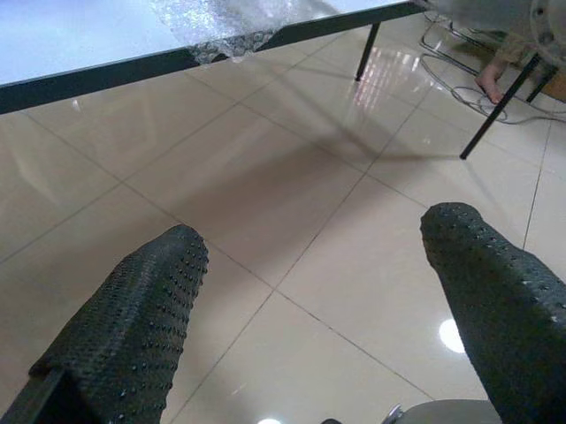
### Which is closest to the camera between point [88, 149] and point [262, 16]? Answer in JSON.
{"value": "point [262, 16]"}

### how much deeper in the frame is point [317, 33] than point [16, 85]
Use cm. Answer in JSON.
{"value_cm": 11}

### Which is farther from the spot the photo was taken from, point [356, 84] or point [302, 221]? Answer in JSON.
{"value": "point [356, 84]"}

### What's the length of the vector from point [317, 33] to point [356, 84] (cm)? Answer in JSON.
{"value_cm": 115}

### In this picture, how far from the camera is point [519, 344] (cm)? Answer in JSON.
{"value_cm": 6}

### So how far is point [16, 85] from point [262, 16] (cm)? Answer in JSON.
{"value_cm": 17}

